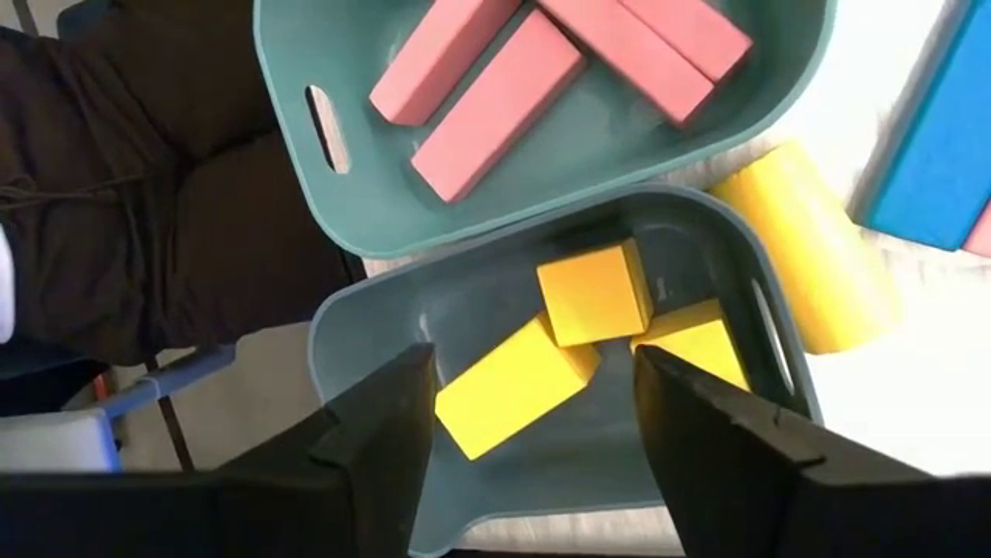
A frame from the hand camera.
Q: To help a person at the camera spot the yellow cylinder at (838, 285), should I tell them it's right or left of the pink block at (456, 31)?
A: Right.
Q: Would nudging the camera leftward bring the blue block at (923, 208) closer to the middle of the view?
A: No.
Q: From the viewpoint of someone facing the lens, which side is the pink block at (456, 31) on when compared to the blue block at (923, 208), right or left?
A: Right.
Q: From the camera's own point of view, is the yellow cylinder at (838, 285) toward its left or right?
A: Right.
